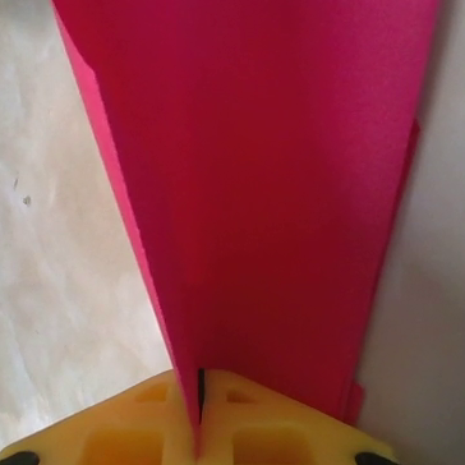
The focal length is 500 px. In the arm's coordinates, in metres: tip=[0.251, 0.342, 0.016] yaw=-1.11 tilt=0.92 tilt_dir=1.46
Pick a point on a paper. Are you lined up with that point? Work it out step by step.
Paper: at (261, 125)
Spot straight below the gripper: (224, 388)
Error right in the image ≈ 0.016 m
Error up in the image ≈ 0.048 m
Image right, in the arm's axes = (cos(yaw), sin(yaw)) = (cos(-1.11), sin(-1.11)) = (0.445, -0.896)
Image up, in the arm's axes = (-sin(yaw), cos(yaw)) = (0.896, 0.445)
Move = error right * image right + error up * image up = 0.016 * (0.445, -0.896) + 0.048 * (0.896, 0.445) = (0.050, 0.007) m
New position = tip + move = (0.251, 0.342) + (0.050, 0.007) = (0.301, 0.349) m
Distance to move = sqrt(0.050^2 + 0.007^2) = 0.050 m
Lined up (within 0.02 m)? 0.050 >= 0.02, so no
